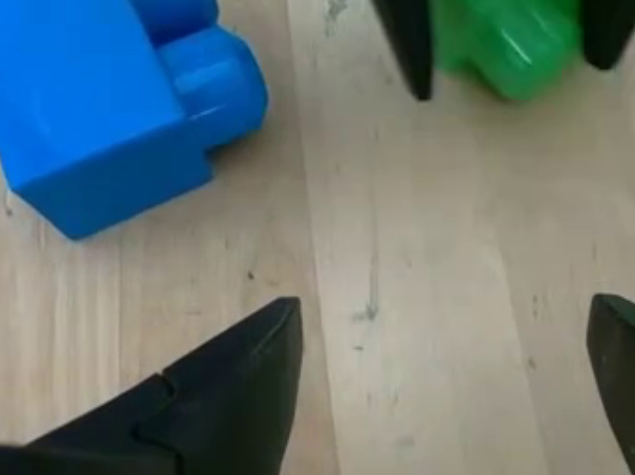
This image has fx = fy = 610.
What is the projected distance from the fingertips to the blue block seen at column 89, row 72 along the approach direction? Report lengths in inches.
~1.6 inches.

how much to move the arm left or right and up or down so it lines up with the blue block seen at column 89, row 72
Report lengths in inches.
Left: 3.0 inches, then up: 1.5 inches.

